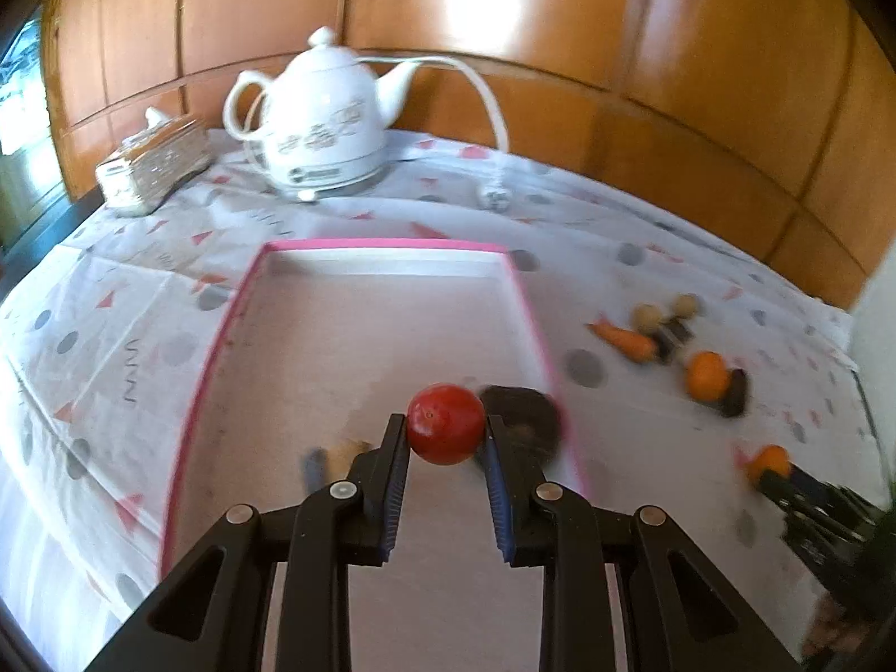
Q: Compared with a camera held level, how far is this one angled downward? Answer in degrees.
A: 49°
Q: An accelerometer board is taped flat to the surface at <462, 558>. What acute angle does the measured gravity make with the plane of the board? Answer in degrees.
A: 89°
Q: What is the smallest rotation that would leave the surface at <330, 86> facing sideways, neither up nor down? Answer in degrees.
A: 34°
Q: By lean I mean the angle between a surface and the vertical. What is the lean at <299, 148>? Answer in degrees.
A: 3°
